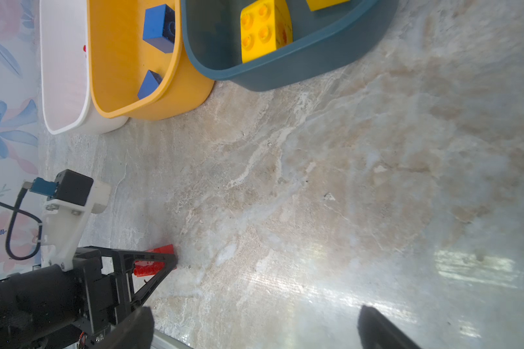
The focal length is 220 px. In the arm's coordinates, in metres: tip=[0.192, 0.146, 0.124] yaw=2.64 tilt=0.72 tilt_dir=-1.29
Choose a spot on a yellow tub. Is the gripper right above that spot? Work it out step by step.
Yellow tub: pixel (121, 57)
Spot straight below the gripper: (322, 257)
Error right in the picture: about -0.253 m
Error up in the picture: about 0.227 m
Picture right, in the arm's axes = (cos(yaw), sin(yaw)) = (cos(2.64), sin(2.64)) = (-0.877, 0.481)
Picture up, in the arm's axes = (-sin(yaw), cos(yaw)) = (-0.481, -0.877)
Move = error right * picture right + error up * picture up = -0.253 * (-0.877, 0.481) + 0.227 * (-0.481, -0.877) = (0.113, -0.321) m
Goal = tip + move = (0.192, 0.146) + (0.113, -0.321) = (0.305, -0.175) m
Length of the move = sqrt(0.113^2 + (-0.321)^2) = 0.340 m
Lined up (within 0.02 m)? 0.340 >= 0.02, so no
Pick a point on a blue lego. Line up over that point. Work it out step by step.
Blue lego: pixel (158, 30)
Spot straight below the gripper: (322, 257)
Error right in the picture: about -0.167 m
Error up in the picture: about 0.225 m
Picture right, in the arm's axes = (cos(yaw), sin(yaw)) = (cos(2.64), sin(2.64)) = (-0.877, 0.481)
Picture up, in the arm's axes = (-sin(yaw), cos(yaw)) = (-0.481, -0.877)
Move = error right * picture right + error up * picture up = -0.167 * (-0.877, 0.481) + 0.225 * (-0.481, -0.877) = (0.038, -0.278) m
Goal = tip + move = (0.192, 0.146) + (0.038, -0.278) = (0.230, -0.132) m
Length of the move = sqrt(0.038^2 + (-0.278)^2) = 0.281 m
Lined up before the move (within 0.02 m)? 0.281 >= 0.02, so no
